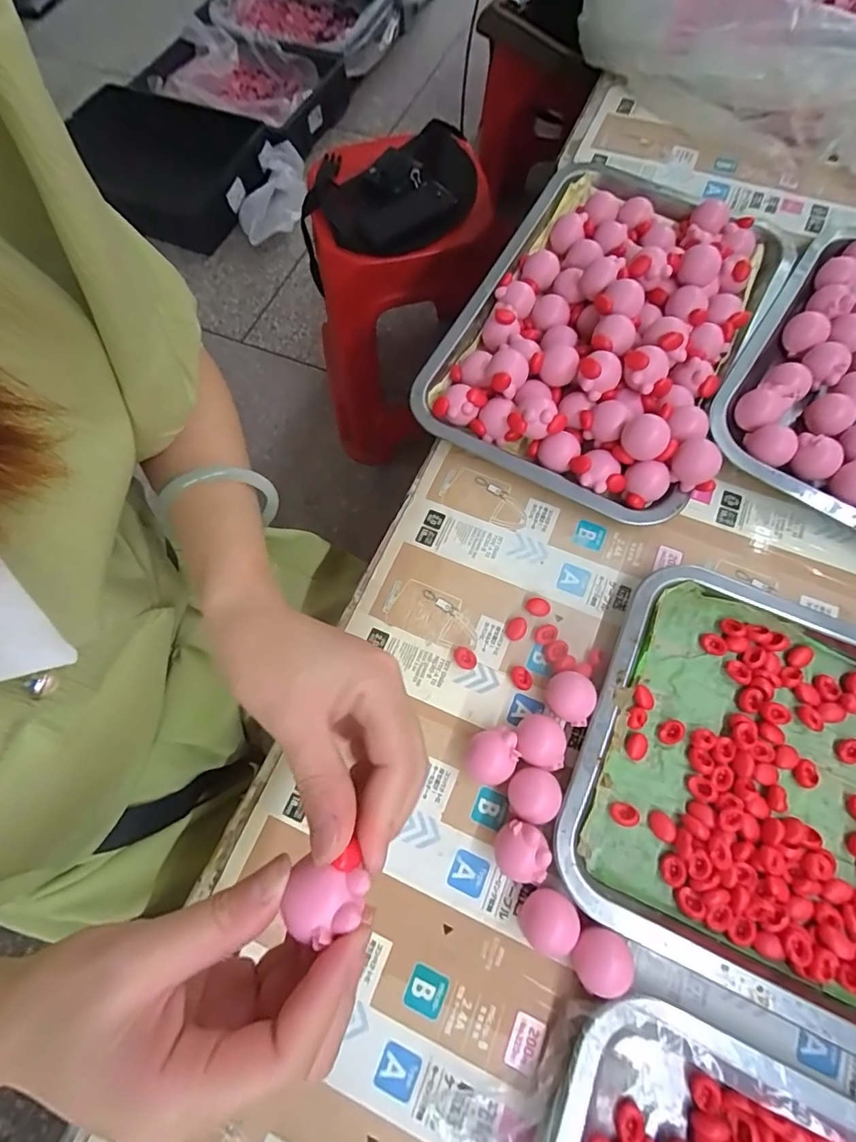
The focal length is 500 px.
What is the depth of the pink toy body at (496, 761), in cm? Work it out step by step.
Edges: (494, 728), (493, 787)
Physical span ≈ 3.5 cm
Span in the image = √((494 - 493)² + (787 - 728)²) = 59 px
Depth = focal length · physical span / span in the image = 500 · 3.5 / 59 = 29.7 cm
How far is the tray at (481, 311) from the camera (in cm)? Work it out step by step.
Edges: (665, 187), (532, 481)
Physical span ≈ 24.5 cm
Span in the image = √((665 - 532)² + (481 - 187)²) = 323 px
Depth = focal length · physical span / span in the image = 500 · 24.5 / 323 = 37.9 cm
